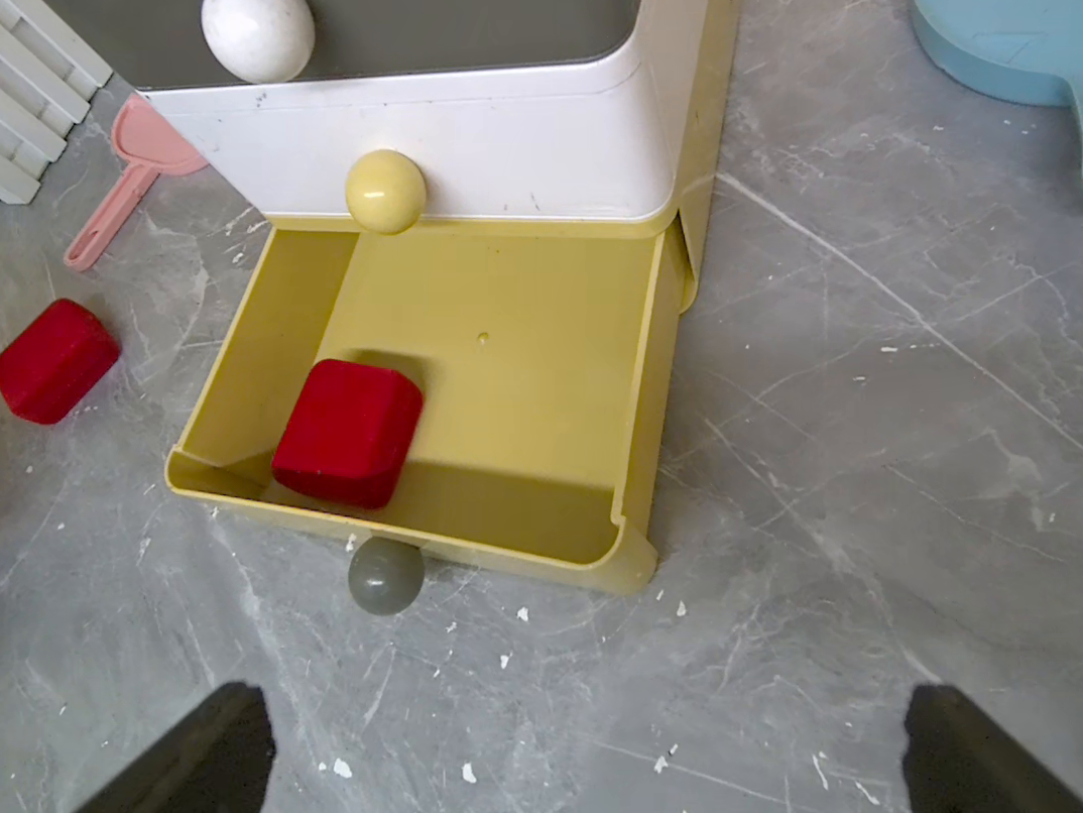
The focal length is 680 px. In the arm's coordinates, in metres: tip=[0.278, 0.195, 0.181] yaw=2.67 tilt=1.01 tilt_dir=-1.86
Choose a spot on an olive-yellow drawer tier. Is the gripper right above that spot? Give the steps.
Olive-yellow drawer tier: pixel (528, 331)
Spot straight below the gripper: (706, 739)
Gap right in the picture: about -0.071 m
Gap up in the picture: about 0.160 m
Picture right, in the arm's axes = (cos(yaw), sin(yaw)) = (cos(2.67), sin(2.67)) = (-0.891, 0.454)
Picture up, in the arm's axes = (-sin(yaw), cos(yaw)) = (-0.454, -0.891)
Move = gap right * picture right + gap up * picture up = -0.071 * (-0.891, 0.454) + 0.160 * (-0.454, -0.891) = (-0.009, -0.175) m
Goal = tip + move = (0.278, 0.195) + (-0.009, -0.175) = (0.269, 0.020) m
Distance to move = sqrt((-0.009)^2 + (-0.175)^2) = 0.175 m
Lined up (within 0.02 m)? 0.175 >= 0.02, so no
